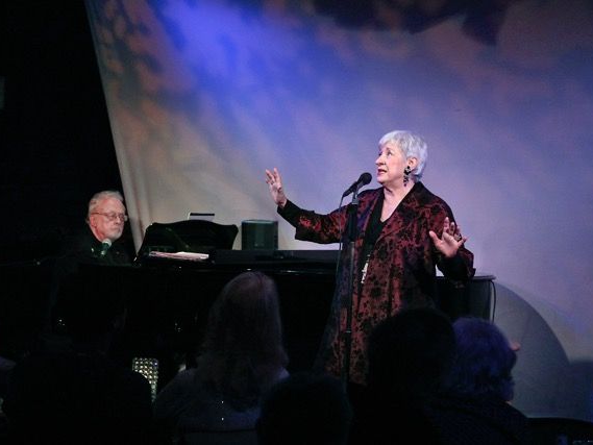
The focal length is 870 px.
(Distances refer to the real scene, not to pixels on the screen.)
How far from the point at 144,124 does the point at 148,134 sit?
87 mm

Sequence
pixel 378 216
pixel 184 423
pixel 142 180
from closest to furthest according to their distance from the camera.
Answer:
1. pixel 184 423
2. pixel 378 216
3. pixel 142 180

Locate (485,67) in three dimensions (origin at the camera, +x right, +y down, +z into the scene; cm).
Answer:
(121, -99, 555)

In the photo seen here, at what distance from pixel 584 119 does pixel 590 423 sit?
1.93 meters

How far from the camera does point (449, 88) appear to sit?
5683mm

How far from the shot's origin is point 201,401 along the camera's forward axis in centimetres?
274

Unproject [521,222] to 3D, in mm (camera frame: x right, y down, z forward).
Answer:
(1455, 0, 5615)

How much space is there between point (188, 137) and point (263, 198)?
0.78 m

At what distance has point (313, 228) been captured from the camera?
183 inches

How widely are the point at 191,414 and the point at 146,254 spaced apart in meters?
2.52

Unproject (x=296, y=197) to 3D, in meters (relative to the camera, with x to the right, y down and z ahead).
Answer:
(0.00, -0.18, 6.35)

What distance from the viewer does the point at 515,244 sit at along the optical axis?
18.5 ft

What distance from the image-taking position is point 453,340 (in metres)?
2.34

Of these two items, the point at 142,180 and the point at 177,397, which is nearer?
the point at 177,397

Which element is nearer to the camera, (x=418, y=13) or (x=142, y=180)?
(x=418, y=13)

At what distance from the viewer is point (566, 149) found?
17.7 feet

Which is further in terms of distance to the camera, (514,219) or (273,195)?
(514,219)

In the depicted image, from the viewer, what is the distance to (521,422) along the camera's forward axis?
2.38 m

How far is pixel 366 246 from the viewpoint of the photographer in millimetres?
4370

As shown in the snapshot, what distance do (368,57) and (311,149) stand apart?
786 millimetres

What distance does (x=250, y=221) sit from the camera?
6014 millimetres

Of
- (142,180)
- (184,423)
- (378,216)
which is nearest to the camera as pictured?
(184,423)

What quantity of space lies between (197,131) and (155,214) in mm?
770
